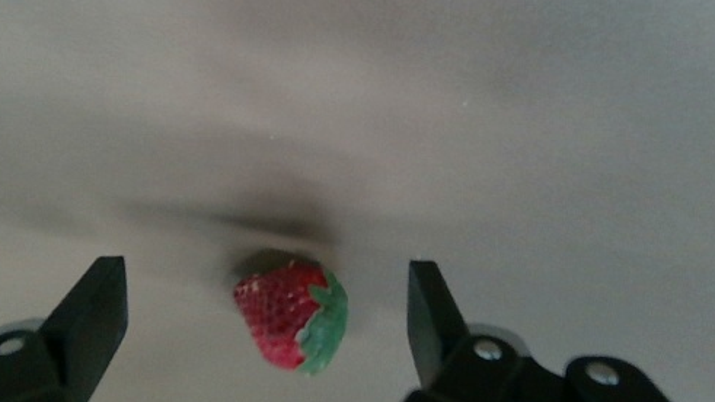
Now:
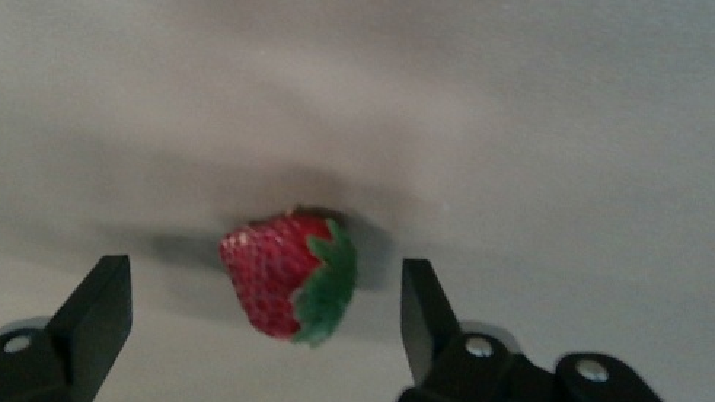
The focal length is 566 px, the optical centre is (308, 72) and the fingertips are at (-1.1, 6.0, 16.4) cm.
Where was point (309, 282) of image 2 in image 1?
[311, 323]
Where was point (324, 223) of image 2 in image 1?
[321, 273]
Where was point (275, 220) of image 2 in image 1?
[281, 269]
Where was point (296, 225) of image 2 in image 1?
[299, 275]
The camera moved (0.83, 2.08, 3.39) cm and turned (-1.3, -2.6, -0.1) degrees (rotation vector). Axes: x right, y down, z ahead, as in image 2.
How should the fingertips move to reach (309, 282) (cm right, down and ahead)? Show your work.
Same point in image 1: (311, 323)
Lens distortion: small
With the camera's turn undone = (311, 323) rotated by (1.3, 2.6, 0.1) degrees = (336, 308)
Shift in x = 336 - 309 = 27 px
Pixels from centre = 336 - 308 = 28 px
Depth = (focal length * move right - pixels from centre * move ahead) / shift = (566 * 0.83 - 28 * 3.39) / 27 = (469.78 - 94.92) / 27 = 374.86 / 27 = 13.9 cm
Right of the camera = (x - centre x) * depth / focal length = (309 - 308) * 13.9 / 566 = 0.0 cm
Down from the camera = (y - centre y) * depth / focal length = (282 - 72) * 13.9 / 566 = 5.2 cm
From the fingertips = (right, down, depth) - fingertips = (0.0, 5.2, 13.9) - (-1.1, 6.0, 16.4) = (1.1, -0.8, -2.5) cm
Is that point where the fingertips would close? maybe
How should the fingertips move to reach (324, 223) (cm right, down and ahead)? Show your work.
Same point in image 1: (321, 273)
Lens distortion: small
With the camera's turn undone = (321, 273) rotated by (1.3, 2.6, 0.1) degrees = (346, 259)
Shift in y = 259 - 223 = 36 px
Pixels from centre = 259 - 72 = 187 px
Depth = (focal length * move down - pixels from centre * move ahead) / shift = (566 * 2.08 - 187 * 3.39) / 36 = (1177.28 - 633.93) / 36 = 543.35 / 36 = 15.1 cm
Right of the camera = (x - centre x) * depth / focal length = (324 - 308) * 15.1 / 566 = 0.4 cm
Down from the camera = (y - centre y) * depth / focal length = (223 - 72) * 15.1 / 566 = 4.0 cm
From the fingertips = (right, down, depth) - fingertips = (0.4, 4.0, 15.1) - (-1.1, 6.0, 16.4) = (1.5, -2.0, -1.3) cm
Is that point where the fingertips would close? no
